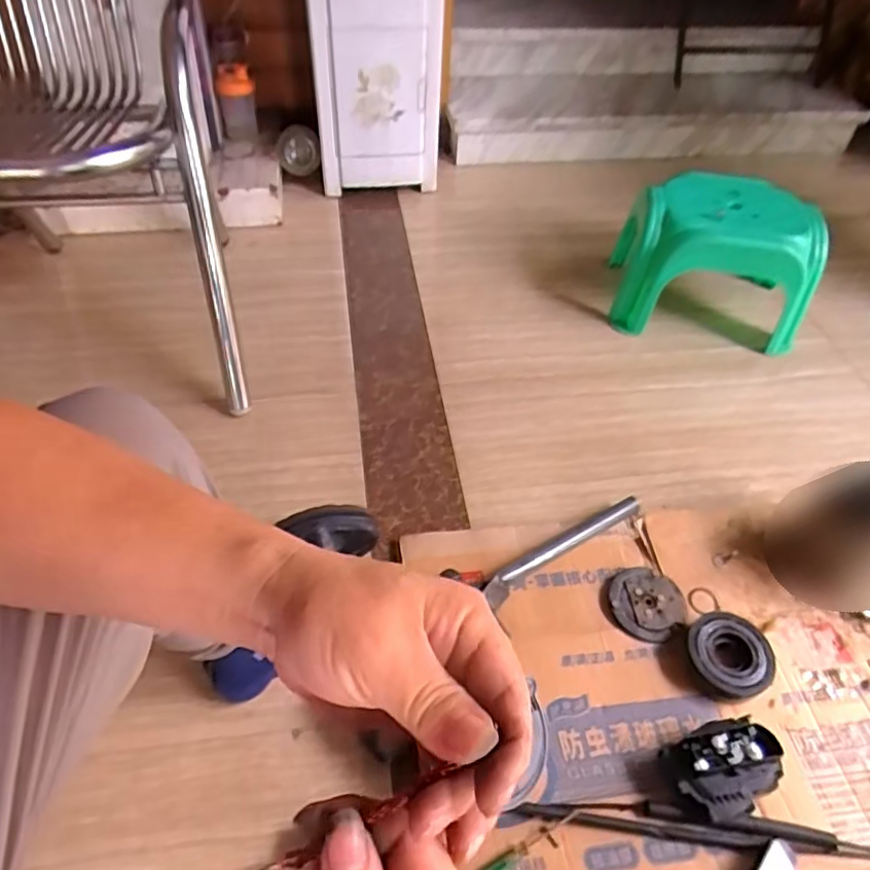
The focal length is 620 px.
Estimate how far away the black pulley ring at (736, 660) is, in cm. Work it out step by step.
Edges: (687, 654), (774, 654)
Real size ≈ 11.0 cm
Size in pixels = 774 − 687 = 87 px
Distance from the camera = focal length × real size / size in pixels = 620 × 11.0 / 87 = 78.4 cm
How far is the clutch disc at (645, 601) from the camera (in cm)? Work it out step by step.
Edges: (605, 604), (687, 604)
Real size ≈ 11.0 cm
Size in pixels = 687 − 605 = 82 px
Distance from the camera = focal length × real size / size in pixels = 620 × 11.0 / 82 = 83.2 cm
